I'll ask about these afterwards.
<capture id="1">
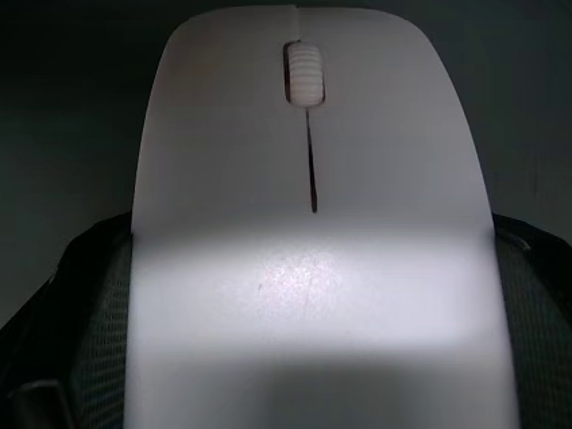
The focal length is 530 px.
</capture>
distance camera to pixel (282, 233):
0.080 meters
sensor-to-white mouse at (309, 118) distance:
0.088 meters
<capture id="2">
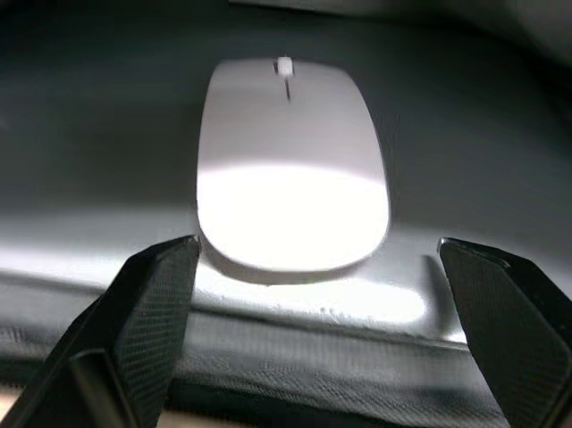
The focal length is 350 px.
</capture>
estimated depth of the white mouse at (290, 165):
0.100 meters
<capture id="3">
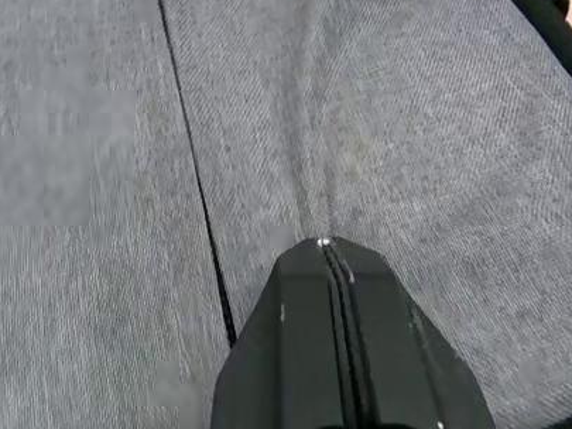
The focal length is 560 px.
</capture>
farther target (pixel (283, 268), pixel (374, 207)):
Pixel (374, 207)
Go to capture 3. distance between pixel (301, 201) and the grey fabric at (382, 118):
0.026 meters
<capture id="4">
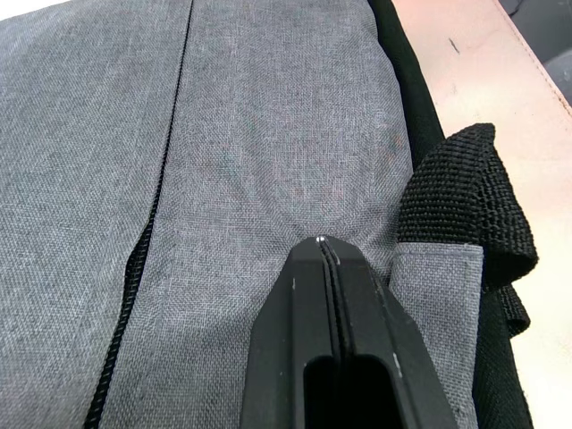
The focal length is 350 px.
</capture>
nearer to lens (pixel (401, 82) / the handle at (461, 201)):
The handle at (461, 201)
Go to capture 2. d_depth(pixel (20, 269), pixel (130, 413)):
0.040 meters
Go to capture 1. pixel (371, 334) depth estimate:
0.077 meters
